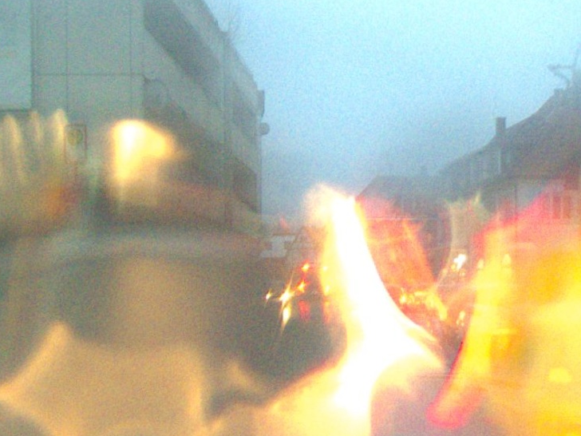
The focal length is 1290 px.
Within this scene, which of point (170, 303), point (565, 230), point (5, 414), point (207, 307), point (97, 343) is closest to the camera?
point (97, 343)

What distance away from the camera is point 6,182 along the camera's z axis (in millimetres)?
36816

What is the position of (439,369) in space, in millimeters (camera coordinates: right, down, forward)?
(3099, 3002, 26658)

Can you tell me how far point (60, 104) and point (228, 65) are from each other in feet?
62.8

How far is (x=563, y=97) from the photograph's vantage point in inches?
965

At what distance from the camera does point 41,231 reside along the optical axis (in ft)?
120

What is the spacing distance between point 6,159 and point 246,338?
1220 cm

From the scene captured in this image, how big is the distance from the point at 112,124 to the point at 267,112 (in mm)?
28387

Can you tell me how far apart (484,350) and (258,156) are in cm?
4471

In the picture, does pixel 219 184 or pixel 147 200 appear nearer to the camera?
pixel 147 200

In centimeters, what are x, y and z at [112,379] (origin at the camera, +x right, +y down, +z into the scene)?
(-421, 368, 3124)

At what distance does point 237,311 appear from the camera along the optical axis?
4583 cm

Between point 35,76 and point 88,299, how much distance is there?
838cm

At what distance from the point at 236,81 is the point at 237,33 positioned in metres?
1.88

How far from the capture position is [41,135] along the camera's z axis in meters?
36.8

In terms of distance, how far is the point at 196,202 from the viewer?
148 feet

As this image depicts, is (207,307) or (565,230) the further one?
(565,230)

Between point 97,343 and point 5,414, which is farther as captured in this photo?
point 5,414

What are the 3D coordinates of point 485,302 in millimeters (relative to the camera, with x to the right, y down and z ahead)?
(4059, 1679, 26642)

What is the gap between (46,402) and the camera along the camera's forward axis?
3666cm

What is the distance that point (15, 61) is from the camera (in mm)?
36937

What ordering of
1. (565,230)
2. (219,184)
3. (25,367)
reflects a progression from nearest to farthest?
(25,367), (219,184), (565,230)

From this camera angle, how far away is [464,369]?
26.5 meters
